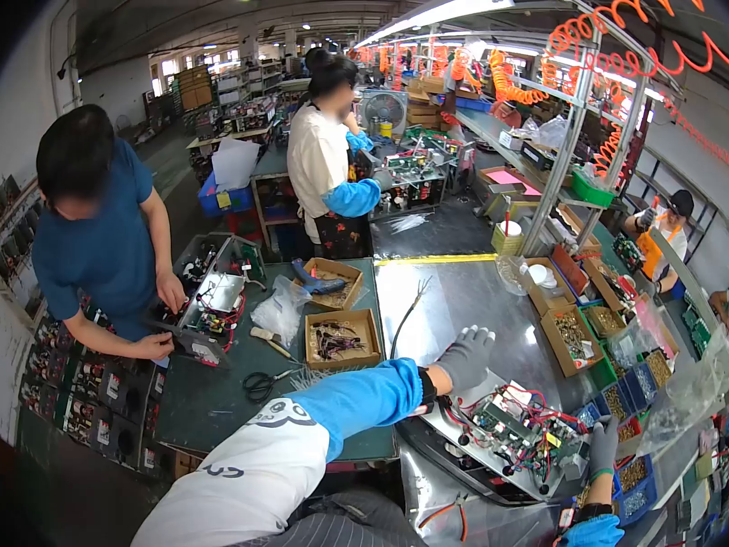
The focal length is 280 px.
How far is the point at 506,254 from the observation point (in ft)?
3.592

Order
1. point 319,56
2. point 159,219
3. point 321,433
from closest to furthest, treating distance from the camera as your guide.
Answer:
point 321,433 → point 159,219 → point 319,56

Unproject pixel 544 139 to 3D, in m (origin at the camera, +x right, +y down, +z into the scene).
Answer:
(0.953, -0.722, 1.142)

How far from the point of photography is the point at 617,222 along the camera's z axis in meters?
1.926

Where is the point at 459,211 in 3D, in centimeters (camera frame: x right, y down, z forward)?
(49.2, -32.3, 137.8)

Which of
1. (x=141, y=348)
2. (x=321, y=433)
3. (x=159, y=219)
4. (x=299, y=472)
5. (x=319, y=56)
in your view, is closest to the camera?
(x=299, y=472)

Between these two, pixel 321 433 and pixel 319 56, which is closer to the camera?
pixel 321 433

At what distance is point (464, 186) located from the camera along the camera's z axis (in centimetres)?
146.6

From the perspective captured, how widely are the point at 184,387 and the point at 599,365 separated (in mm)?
1400

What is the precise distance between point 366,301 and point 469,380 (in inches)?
21.73

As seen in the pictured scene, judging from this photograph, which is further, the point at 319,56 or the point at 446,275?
the point at 446,275

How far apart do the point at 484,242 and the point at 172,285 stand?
1.255 metres

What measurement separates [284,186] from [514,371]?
6.068 feet

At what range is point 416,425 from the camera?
0.667m

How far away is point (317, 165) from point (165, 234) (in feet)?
1.812

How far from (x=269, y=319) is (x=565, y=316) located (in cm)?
107.4

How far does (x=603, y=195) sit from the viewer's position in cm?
75.6

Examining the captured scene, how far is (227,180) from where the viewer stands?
1.843 m

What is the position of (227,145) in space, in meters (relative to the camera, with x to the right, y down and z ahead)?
(-1.112, -1.021, 1.891)

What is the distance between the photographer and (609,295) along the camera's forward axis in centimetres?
79.8

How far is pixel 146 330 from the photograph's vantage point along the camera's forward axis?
0.663m

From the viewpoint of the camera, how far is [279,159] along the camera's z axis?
6.377 ft

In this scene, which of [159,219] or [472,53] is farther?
[472,53]
